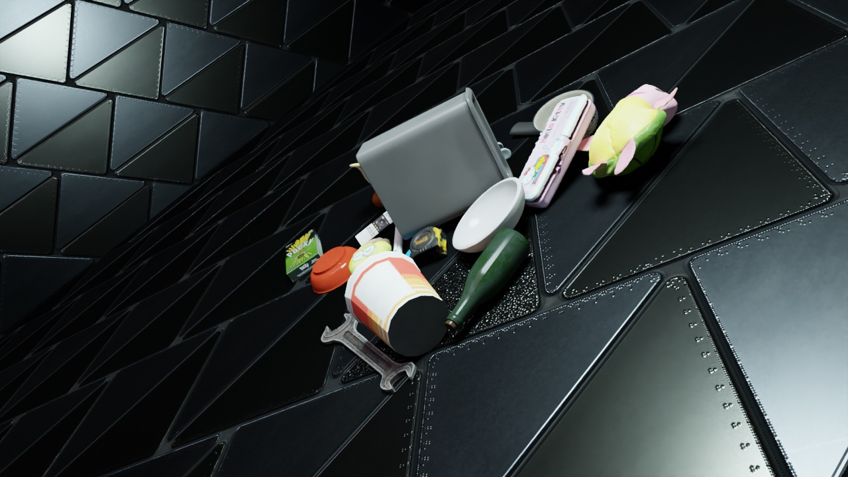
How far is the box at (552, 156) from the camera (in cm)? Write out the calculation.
Edges: (587, 91), (526, 205)
Actual span across the line of sight ≈ 21.4 cm
Span in the image = √((587 − 526)² + (205 − 91)²) = 129 px
Focal length ≈ 610 px
Distance = focal length × actual span ÷ span in the image = 610 × 21.4 ÷ 129 = 101.2 cm
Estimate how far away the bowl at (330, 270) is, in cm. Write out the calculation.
Edges: (333, 248), (333, 290)
Actual span across the line of sight ≈ 8.4 cm
Span in the image = 290 − 248 = 42 px
Distance = focal length × actual span ÷ span in the image = 610 × 8.4 ÷ 42 = 122.0 cm
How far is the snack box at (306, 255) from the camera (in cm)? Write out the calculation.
Edges: (285, 269), (321, 244)
Actual span across the line of sight ≈ 9.8 cm
Span in the image = √((321 − 285)² + (269 − 244)²) = 44 px
Distance = focal length × actual span ÷ span in the image = 610 × 9.8 ÷ 44 = 135.9 cm
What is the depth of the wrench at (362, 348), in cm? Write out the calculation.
Edges: (322, 332), (396, 390)
Actual span across the line of sight ≈ 14.3 cm
Span in the image = √((396 − 322)² + (390 − 332)²) = 94 px
Distance = focal length × actual span ÷ span in the image = 610 × 14.3 ÷ 94 = 92.8 cm
